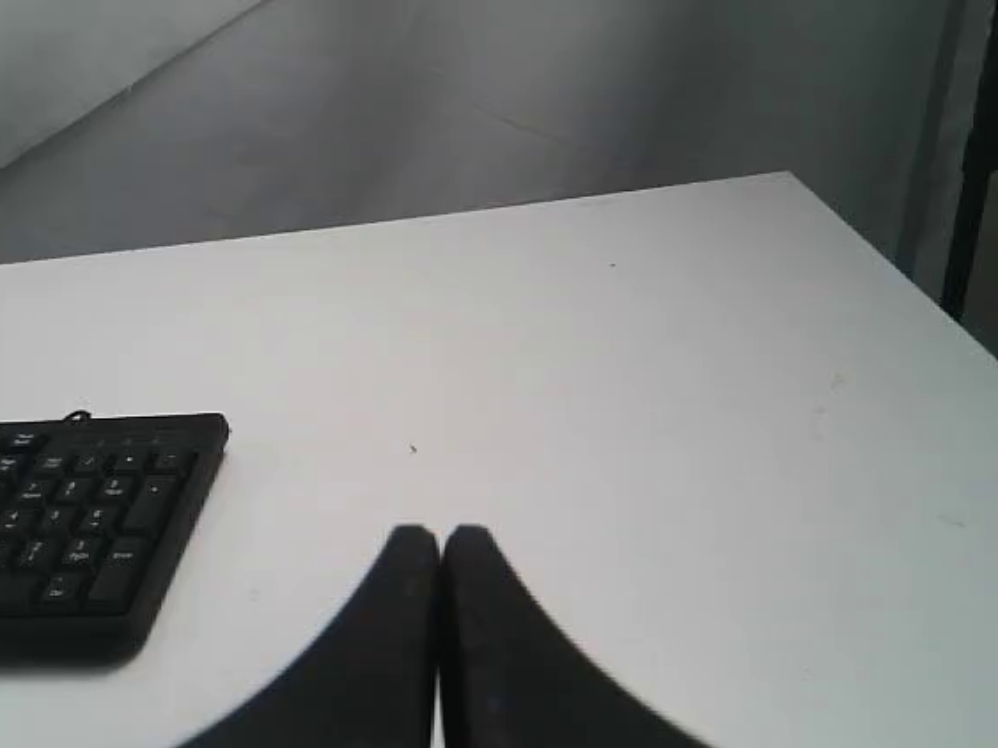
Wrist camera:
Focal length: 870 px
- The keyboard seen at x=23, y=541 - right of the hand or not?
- no
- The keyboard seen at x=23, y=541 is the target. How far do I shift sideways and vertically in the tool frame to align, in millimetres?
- left by 170 mm and down by 116 mm
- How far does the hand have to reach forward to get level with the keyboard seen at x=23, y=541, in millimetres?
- 227 mm
